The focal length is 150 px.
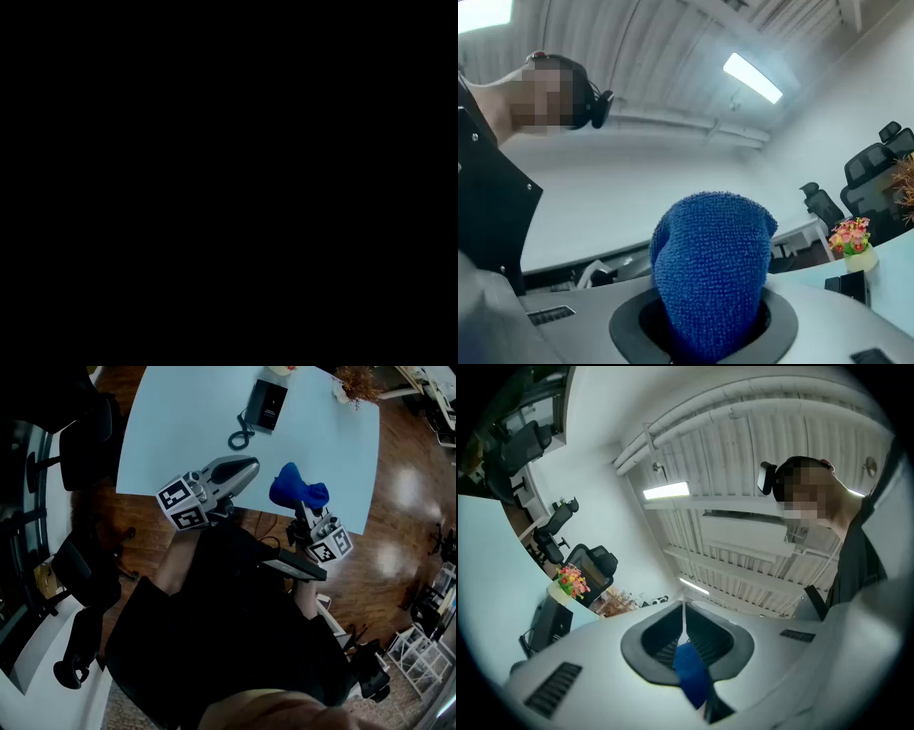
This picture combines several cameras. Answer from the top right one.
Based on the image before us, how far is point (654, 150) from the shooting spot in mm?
2748

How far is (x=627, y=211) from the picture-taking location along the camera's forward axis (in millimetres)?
1907

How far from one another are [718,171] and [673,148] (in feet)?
3.483

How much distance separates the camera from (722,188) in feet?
9.407

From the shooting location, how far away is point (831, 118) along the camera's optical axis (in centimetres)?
205.0

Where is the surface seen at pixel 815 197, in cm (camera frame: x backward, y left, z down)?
(-181.3, -196.4, 23.4)

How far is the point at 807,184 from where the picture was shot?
198.0 centimetres

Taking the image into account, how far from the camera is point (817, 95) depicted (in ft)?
7.184

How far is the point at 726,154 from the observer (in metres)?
3.726

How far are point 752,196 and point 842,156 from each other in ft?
6.676

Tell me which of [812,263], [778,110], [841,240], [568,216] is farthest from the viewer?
[778,110]

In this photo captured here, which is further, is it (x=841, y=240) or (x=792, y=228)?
(x=792, y=228)

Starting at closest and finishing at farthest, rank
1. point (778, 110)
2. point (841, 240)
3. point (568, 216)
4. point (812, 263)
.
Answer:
point (841, 240) → point (568, 216) → point (812, 263) → point (778, 110)

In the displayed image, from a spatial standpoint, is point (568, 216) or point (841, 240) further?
point (568, 216)

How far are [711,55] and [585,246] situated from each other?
3.004 metres

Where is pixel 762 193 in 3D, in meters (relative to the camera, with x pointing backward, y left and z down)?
(-3.412, -1.848, 0.289)

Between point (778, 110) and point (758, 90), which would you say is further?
point (778, 110)

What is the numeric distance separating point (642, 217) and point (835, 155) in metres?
3.509

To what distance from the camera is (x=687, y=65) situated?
194.1 cm

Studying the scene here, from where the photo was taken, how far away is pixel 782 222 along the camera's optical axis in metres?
2.874

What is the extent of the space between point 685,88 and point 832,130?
286.9 cm

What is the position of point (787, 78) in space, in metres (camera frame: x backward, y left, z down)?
(-2.143, -1.826, -1.984)

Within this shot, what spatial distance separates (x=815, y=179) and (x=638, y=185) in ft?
10.818
